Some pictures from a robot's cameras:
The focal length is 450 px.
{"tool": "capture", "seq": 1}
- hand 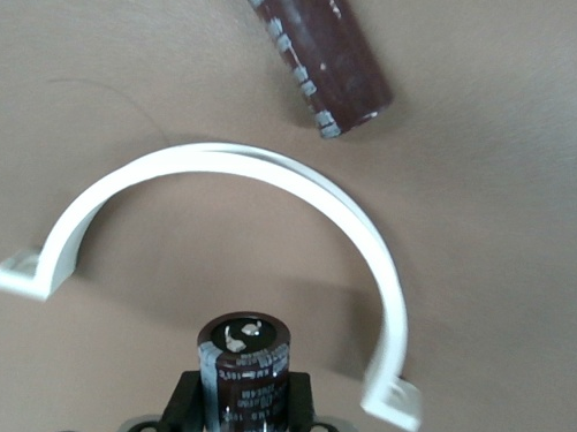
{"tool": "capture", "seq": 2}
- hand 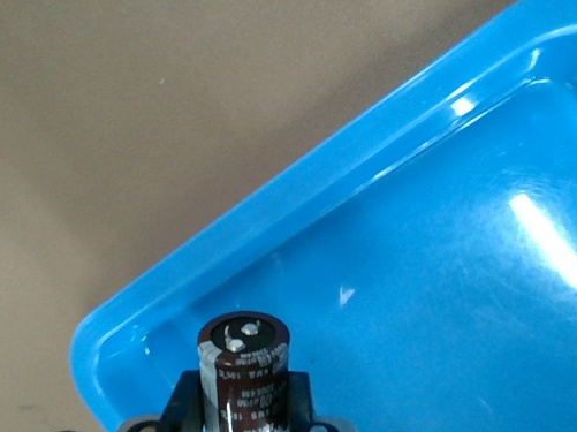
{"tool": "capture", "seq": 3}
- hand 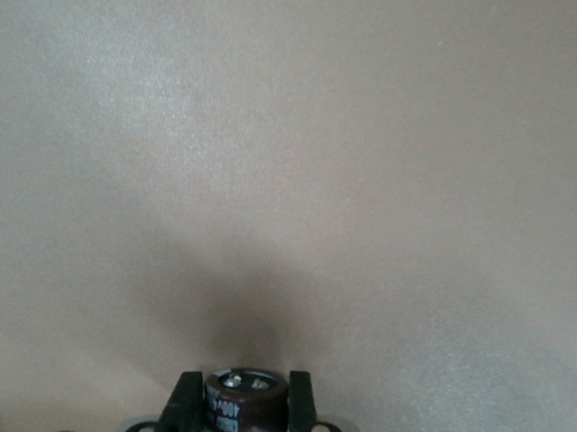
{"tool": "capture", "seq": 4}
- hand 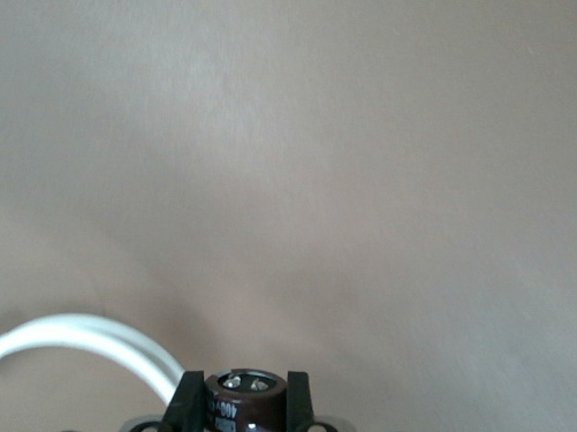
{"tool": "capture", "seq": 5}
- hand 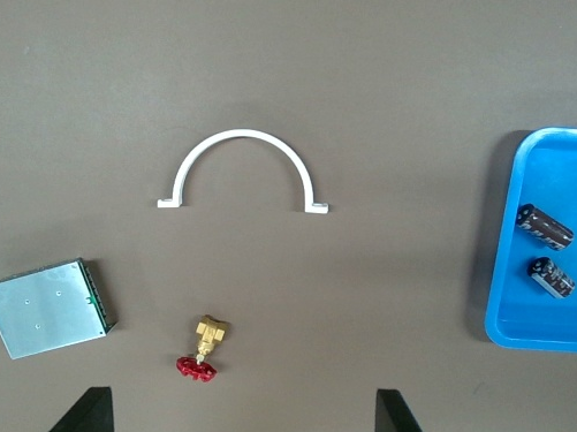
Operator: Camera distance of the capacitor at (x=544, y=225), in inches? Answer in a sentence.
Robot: The picture puts the capacitor at (x=544, y=225) at a depth of 20.5 inches.
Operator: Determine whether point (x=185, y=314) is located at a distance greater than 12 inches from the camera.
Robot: yep
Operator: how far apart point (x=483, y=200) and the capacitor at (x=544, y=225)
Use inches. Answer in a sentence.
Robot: The 3D distance between point (x=483, y=200) and the capacitor at (x=544, y=225) comes to 2.7 inches.
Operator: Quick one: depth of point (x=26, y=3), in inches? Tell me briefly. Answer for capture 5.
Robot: The distance between the lens and point (x=26, y=3) is 19.7 inches.
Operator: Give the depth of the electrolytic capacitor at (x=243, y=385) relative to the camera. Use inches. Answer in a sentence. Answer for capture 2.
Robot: The camera is separated from the electrolytic capacitor at (x=243, y=385) by 5.2 inches.
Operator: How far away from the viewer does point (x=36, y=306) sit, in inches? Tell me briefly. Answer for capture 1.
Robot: The distance between the lens and point (x=36, y=306) is 8.6 inches.
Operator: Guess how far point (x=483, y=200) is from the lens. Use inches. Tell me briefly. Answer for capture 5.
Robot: The distance from the camera to point (x=483, y=200) is 21.4 inches.
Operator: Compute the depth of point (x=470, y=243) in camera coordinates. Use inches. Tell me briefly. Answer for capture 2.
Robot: The distance between the lens and point (x=470, y=243) is 7.0 inches.
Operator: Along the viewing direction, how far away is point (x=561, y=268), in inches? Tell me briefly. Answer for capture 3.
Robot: The range from the camera to point (x=561, y=268) is 6.8 inches.
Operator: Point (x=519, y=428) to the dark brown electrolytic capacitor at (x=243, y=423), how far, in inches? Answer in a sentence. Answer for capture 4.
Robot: Measured point to point, point (x=519, y=428) and the dark brown electrolytic capacitor at (x=243, y=423) are 7.5 inches apart.
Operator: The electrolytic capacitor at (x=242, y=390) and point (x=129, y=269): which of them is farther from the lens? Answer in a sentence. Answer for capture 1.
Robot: Depth comparison of the electrolytic capacitor at (x=242, y=390) and point (x=129, y=269): the farther is point (x=129, y=269).
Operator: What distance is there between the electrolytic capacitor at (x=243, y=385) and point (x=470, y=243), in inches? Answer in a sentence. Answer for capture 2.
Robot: Measured in 3D, the distance from the electrolytic capacitor at (x=243, y=385) to point (x=470, y=243) is 4.1 inches.
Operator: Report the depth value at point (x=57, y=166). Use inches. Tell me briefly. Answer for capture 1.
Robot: Looking through the camera, point (x=57, y=166) is about 7.6 inches away.
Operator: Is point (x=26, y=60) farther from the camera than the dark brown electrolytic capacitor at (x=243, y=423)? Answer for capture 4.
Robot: yep
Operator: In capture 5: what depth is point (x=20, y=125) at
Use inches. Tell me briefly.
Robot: Point (x=20, y=125) has a depth from the camera of 20.5 inches.
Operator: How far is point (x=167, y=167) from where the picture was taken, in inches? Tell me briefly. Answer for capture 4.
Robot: The scene depth at point (x=167, y=167) is 9.9 inches.
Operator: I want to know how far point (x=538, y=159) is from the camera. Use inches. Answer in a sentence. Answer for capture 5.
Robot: From where the picture was taken, point (x=538, y=159) is about 21.1 inches away.
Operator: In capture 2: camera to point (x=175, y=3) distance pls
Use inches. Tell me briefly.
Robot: From the lens, point (x=175, y=3) is about 7.3 inches away.
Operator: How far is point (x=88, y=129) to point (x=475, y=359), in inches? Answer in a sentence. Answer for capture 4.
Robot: The vector from point (x=88, y=129) to point (x=475, y=359) has a length of 10.0 inches.
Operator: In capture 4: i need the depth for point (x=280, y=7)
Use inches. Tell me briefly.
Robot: Point (x=280, y=7) appears at a camera distance of 9.6 inches.
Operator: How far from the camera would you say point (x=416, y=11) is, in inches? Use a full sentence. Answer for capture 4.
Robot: The distance between the camera and point (x=416, y=11) comes out to 9.4 inches.
